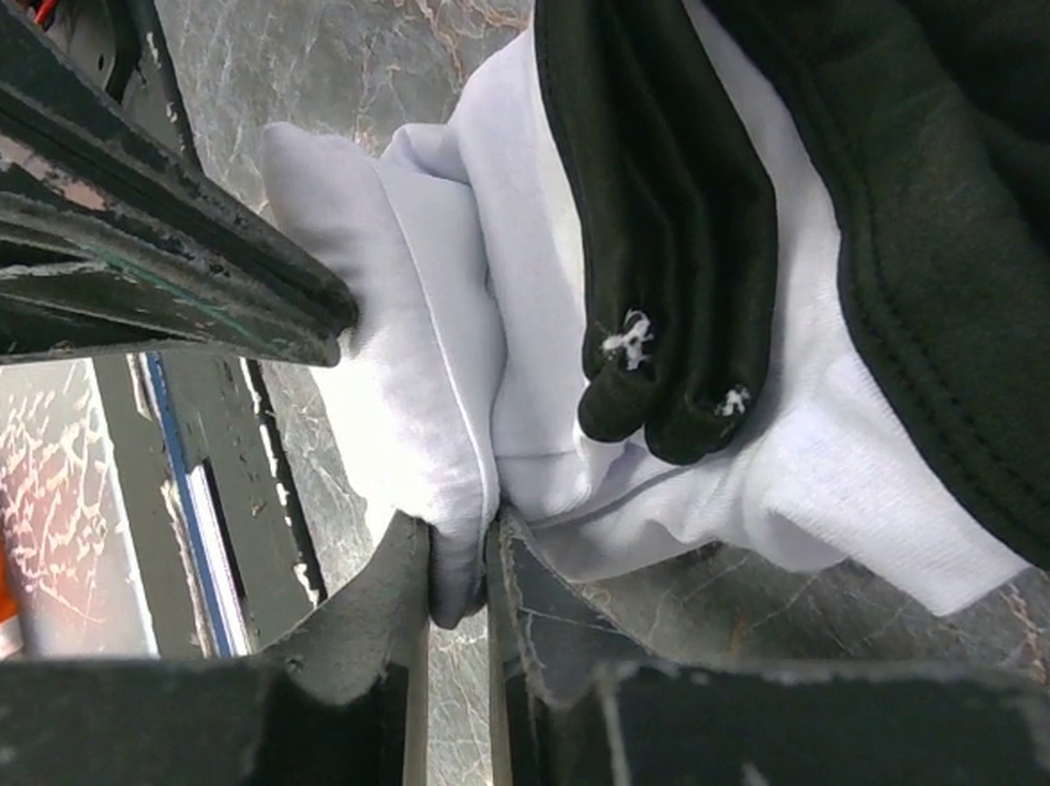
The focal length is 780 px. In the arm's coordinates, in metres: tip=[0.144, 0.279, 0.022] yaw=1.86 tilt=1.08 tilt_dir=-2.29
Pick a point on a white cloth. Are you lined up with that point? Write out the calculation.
White cloth: pixel (463, 448)
Going straight down, the gripper lands at: (526, 509)
Offset right in the image ≈ 0.017 m, ignoring height (the point only appears left of the landing spot because of the viewpoint)
Offset up in the image ≈ 0.015 m
Image right, in the arm's axes = (cos(yaw), sin(yaw)) = (cos(1.86), sin(1.86)) = (-0.285, 0.958)
Image up, in the arm's axes = (-sin(yaw), cos(yaw)) = (-0.958, -0.285)
Move = offset right × image right + offset up × image up = 0.017 × (-0.285, 0.958) + 0.015 × (-0.958, -0.285) = (-0.019, 0.012) m
New position = tip + move = (0.144, 0.279) + (-0.019, 0.012) = (0.125, 0.291) m
Length of the move = √((-0.019)² + 0.012²) = 0.022 m
Lined up (within 0.02 m)? 0.022 ≥ 0.02, so no
